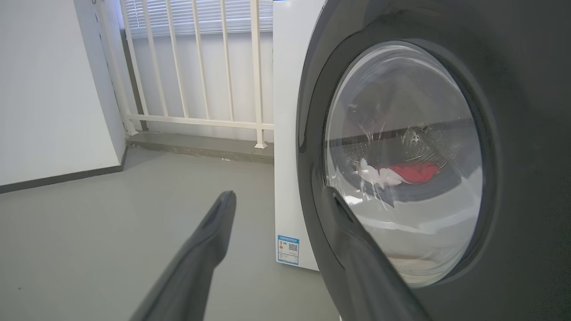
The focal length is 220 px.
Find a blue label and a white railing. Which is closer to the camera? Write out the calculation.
Blue label: at (287, 249), depth ≈ 62.7 cm
White railing: at (200, 67), depth ≈ 114.8 cm
Comparison: 62.7 < 114.8
Closer: blue label
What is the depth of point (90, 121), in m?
1.11
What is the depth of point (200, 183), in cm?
108.4
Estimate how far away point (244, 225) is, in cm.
82.1
